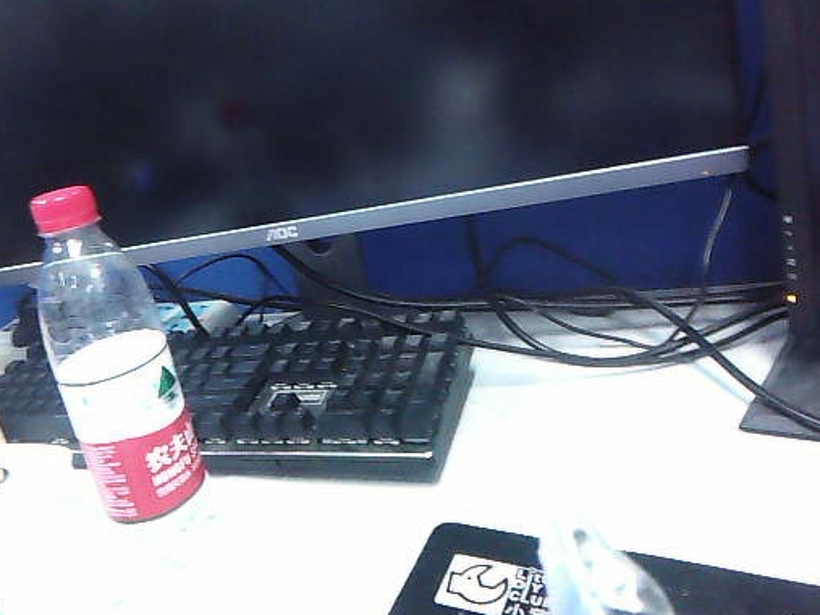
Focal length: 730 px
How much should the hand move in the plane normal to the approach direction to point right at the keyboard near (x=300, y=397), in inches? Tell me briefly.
Move the gripper 0.6 inches left and 11.2 inches down.
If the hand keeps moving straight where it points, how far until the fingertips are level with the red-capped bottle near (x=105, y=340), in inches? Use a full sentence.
Projected onto the approach axis, the distance from the fingertips to the red-capped bottle near (x=105, y=340) comes to 9.6 inches.
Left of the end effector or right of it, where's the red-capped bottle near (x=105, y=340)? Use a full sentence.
The lateral correction needed for the red-capped bottle near (x=105, y=340) is to the left.
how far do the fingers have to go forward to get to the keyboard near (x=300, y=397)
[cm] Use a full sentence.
Projected onto the approach axis, the distance from the fingertips to the keyboard near (x=300, y=397) comes to 31.5 centimetres.
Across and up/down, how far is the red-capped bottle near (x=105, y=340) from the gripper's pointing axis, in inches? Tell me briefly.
You'd move 4.5 inches left and 6.9 inches down.
